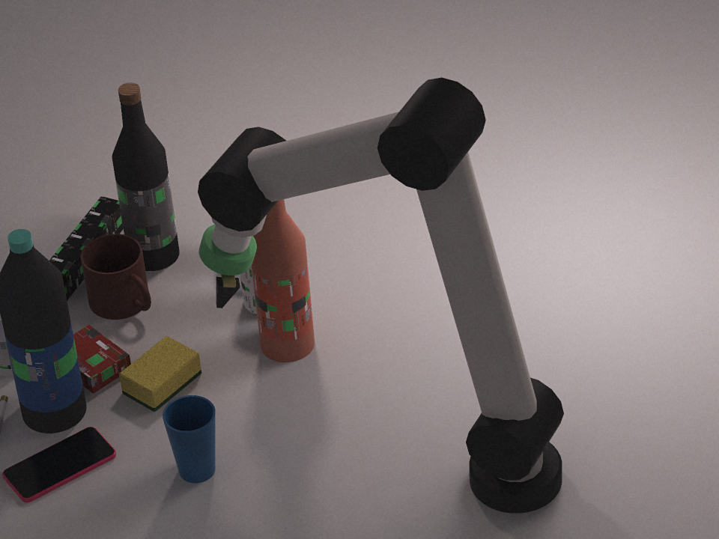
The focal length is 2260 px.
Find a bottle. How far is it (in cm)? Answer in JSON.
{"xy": [282, 288], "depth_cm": 304.0}
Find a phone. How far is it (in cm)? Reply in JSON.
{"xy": [58, 464], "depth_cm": 299.3}
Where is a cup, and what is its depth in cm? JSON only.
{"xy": [192, 436], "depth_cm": 289.5}
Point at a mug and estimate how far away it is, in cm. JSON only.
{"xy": [115, 276], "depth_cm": 316.3}
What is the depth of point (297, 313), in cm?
307.7
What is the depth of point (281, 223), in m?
2.994
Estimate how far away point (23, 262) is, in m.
2.884
